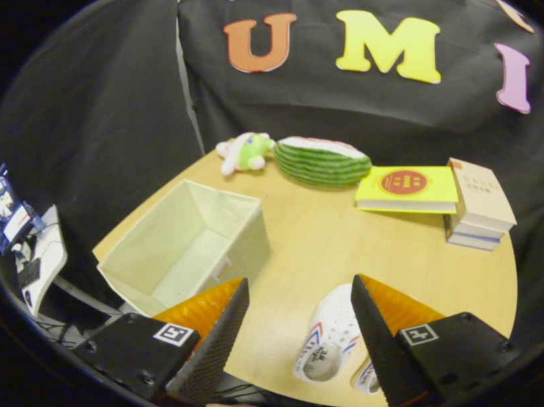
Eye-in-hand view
* **the watermelon-shaped cushion maximum length:** 276 millimeters.
* **true distance the watermelon-shaped cushion @ (323, 163) to the cream fabric storage box @ (193, 246):** 401 millimeters.
